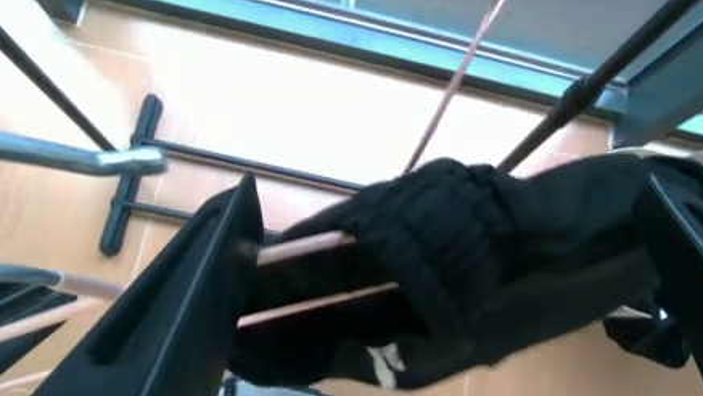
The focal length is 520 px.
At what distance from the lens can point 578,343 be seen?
1.210 metres

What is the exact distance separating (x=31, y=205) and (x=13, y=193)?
1.94 inches

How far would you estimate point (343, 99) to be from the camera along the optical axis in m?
1.360

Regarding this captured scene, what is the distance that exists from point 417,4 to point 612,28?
471 mm

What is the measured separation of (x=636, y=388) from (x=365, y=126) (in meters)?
0.946

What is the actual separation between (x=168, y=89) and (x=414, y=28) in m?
0.637

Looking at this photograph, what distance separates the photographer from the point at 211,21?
137.8 cm

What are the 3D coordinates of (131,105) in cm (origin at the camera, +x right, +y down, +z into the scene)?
(-53.4, -22.5, 132.8)

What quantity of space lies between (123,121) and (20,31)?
353 mm

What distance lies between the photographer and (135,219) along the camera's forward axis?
1.253 meters

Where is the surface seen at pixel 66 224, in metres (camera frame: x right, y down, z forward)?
(-0.647, 0.062, 1.242)

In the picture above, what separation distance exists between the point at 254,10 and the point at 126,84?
367mm

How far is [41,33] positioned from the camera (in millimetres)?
1373

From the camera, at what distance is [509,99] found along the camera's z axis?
1.389 meters

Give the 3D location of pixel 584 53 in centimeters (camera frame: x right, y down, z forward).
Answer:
(60.7, -37.7, 129.9)

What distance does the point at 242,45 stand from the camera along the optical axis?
1388 mm

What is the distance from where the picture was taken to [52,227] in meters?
1.238

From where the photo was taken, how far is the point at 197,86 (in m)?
1.350
